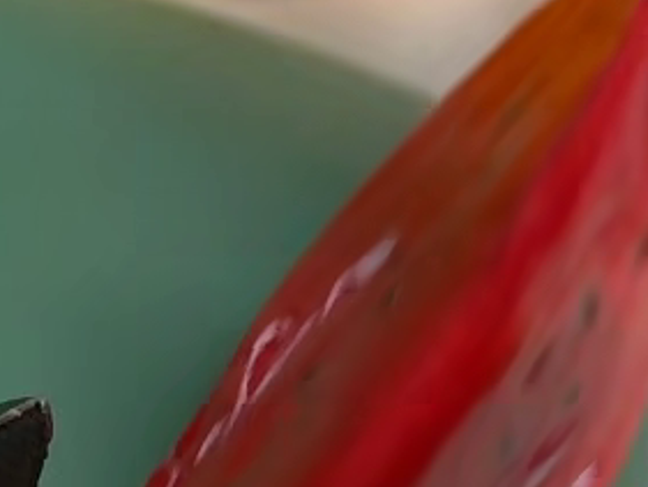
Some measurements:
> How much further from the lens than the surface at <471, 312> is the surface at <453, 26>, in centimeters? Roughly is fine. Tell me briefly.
12 cm behind.
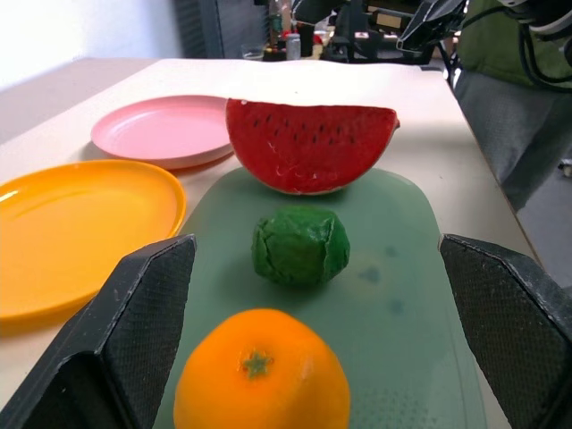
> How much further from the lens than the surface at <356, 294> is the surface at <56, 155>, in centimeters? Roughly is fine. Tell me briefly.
18 cm behind.
